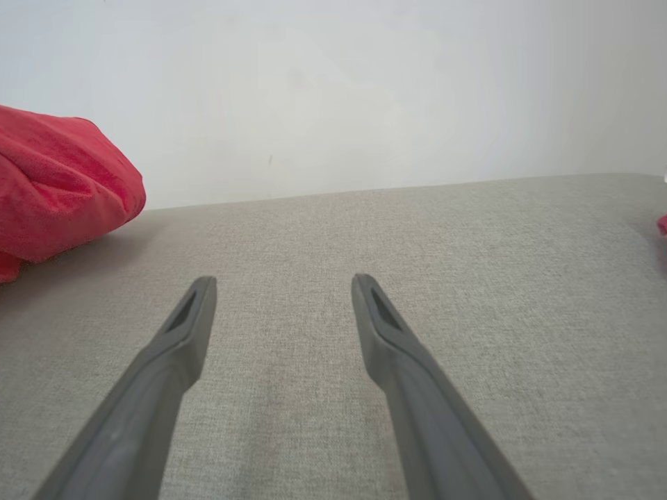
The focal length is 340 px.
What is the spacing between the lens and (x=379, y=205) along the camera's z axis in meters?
0.35

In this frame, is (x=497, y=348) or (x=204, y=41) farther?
(x=204, y=41)

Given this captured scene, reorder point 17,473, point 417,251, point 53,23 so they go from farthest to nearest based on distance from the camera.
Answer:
1. point 53,23
2. point 417,251
3. point 17,473

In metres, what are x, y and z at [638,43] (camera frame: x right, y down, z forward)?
(0.383, -0.260, 0.463)

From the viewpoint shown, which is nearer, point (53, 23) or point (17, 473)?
point (17, 473)

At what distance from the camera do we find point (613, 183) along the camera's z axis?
1.202 ft

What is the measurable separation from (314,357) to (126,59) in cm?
53.6

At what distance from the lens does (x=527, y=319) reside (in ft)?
0.66

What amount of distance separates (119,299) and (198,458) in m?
0.15

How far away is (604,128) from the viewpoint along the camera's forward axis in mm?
514

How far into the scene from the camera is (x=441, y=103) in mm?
506

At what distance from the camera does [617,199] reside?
0.33 metres

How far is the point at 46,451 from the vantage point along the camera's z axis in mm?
142

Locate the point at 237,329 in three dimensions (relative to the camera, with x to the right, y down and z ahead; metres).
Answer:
(-0.059, 0.049, 0.203)

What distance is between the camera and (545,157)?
535mm

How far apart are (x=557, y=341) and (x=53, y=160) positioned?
1.123 ft

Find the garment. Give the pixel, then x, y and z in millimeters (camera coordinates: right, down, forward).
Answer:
(10, 195), at (-218, -38, 206)

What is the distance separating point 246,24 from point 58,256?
37.9 cm
